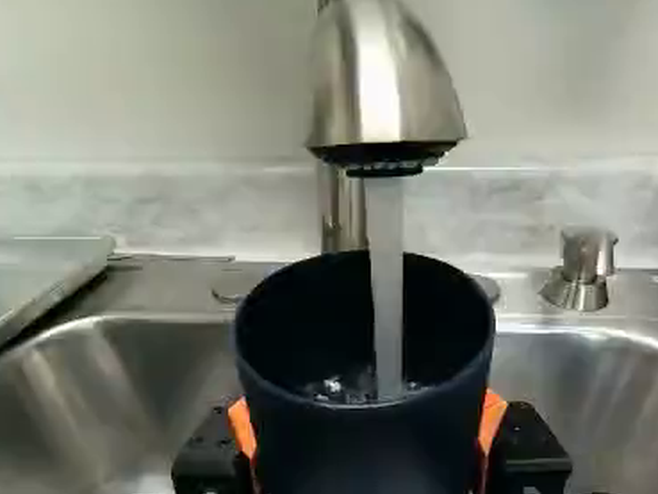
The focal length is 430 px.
Is the separation between the soap pump located at [585, 268] and the camera under 60 centimetres? Yes
How far is point [232, 125] from me, looking through this camera, in cm? Round it. 46 centimetres
hey which is further back, point [364, 432] or the faucet located at [387, 74] The faucet located at [387, 74]
